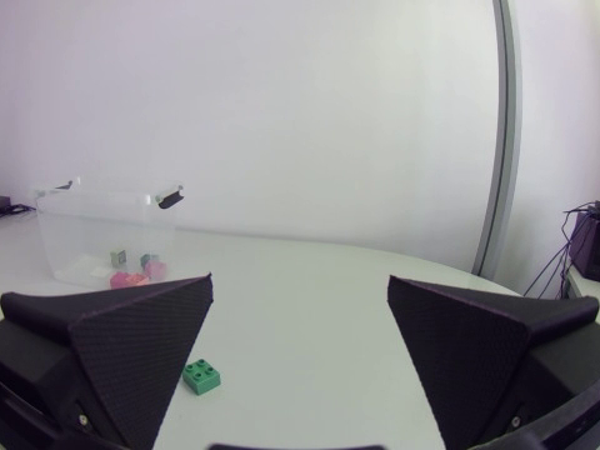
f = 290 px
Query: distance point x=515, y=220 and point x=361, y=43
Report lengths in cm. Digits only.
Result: 85.7
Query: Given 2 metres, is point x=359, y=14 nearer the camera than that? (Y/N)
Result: Y
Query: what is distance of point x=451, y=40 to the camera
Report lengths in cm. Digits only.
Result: 67.6
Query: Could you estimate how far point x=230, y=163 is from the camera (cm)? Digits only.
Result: 76.2
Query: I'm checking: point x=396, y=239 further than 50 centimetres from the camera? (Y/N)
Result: Y
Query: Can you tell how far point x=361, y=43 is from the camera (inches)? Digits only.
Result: 26.8
